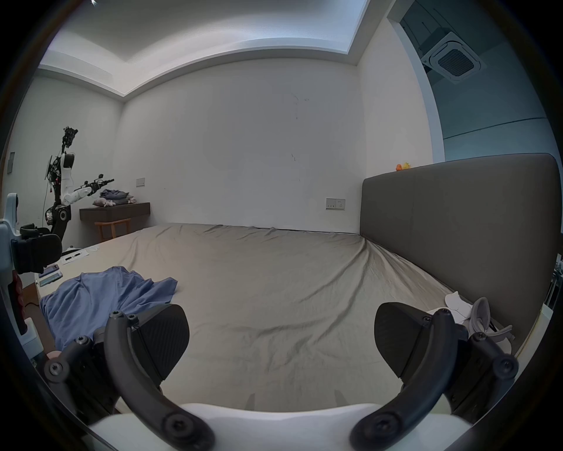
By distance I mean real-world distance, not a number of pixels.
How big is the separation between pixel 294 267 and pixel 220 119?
151.3 cm

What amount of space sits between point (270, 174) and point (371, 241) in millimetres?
1005

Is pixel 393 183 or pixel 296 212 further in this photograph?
pixel 296 212

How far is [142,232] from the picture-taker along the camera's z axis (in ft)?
3.574

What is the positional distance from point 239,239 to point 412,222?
3.398 feet

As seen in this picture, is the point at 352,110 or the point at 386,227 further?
the point at 352,110

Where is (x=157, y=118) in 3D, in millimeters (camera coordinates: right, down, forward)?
(-1470, -1274, 1340)

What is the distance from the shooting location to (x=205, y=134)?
137.0 centimetres

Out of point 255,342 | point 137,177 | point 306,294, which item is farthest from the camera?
point 137,177

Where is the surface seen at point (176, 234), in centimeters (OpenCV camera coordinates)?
(-80.1, 6.8, 110.9)

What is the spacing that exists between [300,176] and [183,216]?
1230mm

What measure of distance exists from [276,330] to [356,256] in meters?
0.637

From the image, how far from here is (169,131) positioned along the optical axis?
136.9 centimetres

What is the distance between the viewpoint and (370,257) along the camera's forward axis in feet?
2.621

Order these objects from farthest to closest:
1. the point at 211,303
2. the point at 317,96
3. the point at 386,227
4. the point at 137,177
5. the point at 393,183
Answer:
the point at 137,177
the point at 317,96
the point at 386,227
the point at 393,183
the point at 211,303

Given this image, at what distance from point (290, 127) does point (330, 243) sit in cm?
105.9

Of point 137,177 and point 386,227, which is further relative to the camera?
point 137,177

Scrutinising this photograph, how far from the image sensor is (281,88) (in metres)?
1.258

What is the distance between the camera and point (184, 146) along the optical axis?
139.7 centimetres

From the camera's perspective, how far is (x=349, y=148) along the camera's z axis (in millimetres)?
1333

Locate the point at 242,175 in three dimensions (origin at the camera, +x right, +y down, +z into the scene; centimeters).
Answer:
(-34.8, -45.0, 143.0)

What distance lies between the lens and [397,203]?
32.27 inches

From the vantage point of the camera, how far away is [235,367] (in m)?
0.227
